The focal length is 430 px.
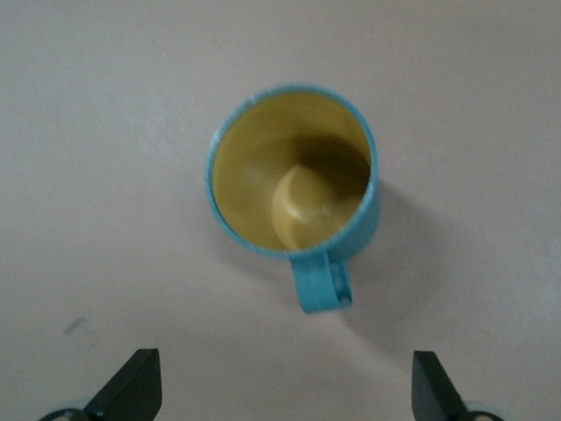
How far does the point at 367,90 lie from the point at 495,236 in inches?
5.16

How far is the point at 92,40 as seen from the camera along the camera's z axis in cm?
37.9

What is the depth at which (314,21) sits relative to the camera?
323 millimetres

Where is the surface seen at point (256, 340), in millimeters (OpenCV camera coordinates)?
(-16, 86, 284)

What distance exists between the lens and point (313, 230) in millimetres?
289

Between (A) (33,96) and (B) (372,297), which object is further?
(A) (33,96)

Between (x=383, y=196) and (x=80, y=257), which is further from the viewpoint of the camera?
(x=80, y=257)

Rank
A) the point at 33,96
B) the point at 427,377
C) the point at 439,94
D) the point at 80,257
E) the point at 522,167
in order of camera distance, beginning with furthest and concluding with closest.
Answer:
the point at 33,96
the point at 80,257
the point at 439,94
the point at 522,167
the point at 427,377

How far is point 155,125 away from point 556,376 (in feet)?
1.051

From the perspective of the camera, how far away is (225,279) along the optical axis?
0.299 meters

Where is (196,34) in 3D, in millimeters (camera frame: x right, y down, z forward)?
(-67, -141, 350)

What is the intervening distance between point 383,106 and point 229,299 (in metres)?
0.170

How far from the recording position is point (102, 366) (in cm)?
31.1

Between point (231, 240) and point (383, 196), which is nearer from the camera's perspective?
point (383, 196)

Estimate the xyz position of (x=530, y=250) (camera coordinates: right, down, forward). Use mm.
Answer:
(152, 25, 249)

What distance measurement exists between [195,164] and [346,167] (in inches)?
4.47

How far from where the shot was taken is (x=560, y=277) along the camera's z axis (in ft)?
0.791

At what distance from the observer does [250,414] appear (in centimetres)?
27.5

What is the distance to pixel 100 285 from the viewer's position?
1.067 feet

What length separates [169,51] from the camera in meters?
0.354

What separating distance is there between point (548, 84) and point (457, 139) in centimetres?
6.8

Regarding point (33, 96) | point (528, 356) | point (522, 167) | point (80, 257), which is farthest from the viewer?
point (33, 96)

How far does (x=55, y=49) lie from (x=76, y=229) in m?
0.167
